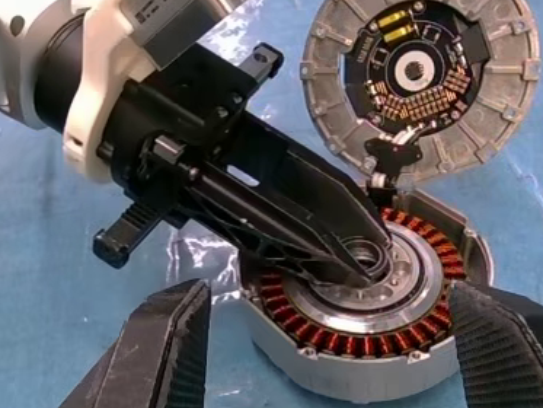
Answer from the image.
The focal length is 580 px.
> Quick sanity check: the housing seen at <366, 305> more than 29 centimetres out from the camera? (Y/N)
N
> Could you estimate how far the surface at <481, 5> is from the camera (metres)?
Roughly 0.219 metres from the viewpoint.
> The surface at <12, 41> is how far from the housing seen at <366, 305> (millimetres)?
I'd say 151 millimetres.
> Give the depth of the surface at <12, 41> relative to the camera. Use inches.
I'd say 7.6 inches.
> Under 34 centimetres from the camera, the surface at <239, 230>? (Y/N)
Y
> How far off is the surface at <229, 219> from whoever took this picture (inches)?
7.7 inches, roughly.
